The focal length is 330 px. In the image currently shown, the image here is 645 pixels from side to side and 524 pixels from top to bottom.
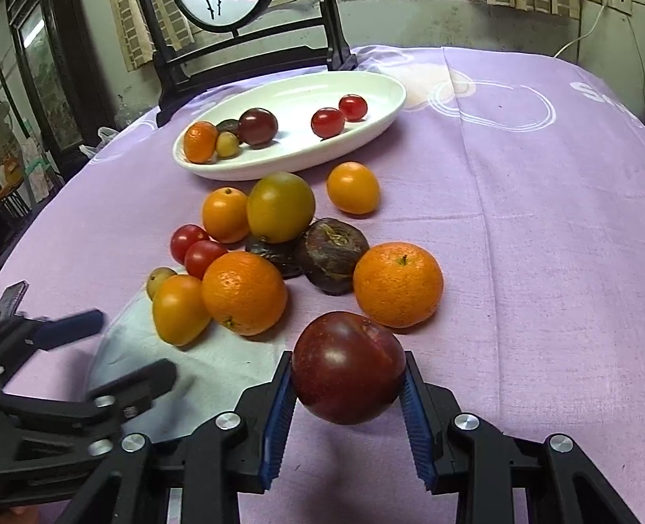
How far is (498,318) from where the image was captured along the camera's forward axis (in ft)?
0.482

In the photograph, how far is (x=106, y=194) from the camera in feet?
1.198

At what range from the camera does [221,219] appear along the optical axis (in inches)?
8.23

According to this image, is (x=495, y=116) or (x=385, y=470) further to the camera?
(x=495, y=116)

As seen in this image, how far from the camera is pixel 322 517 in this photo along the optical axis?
104 millimetres

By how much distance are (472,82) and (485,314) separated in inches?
13.38

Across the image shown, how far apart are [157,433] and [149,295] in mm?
89

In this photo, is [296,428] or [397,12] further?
[397,12]

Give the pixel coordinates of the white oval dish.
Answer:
[389,101]

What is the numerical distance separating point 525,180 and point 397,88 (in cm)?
17.7

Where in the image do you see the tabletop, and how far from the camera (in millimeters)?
[584, 262], 151 millimeters

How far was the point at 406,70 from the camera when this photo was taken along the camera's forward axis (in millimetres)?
399

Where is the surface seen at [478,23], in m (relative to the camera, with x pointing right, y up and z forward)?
(0.474, 0.775, 0.740)

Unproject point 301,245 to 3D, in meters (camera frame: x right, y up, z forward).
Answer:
(-0.012, 0.009, 0.177)

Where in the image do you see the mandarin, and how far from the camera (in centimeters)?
(398,285), 14.2 centimeters

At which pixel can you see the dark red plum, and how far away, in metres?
(348, 368), 0.093 metres

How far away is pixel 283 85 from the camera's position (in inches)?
15.96

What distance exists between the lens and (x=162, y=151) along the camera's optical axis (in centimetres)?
40.4

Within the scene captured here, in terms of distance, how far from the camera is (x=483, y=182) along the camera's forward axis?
0.218m

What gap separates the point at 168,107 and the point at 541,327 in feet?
2.188

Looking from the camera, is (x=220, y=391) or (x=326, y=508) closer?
(x=326, y=508)
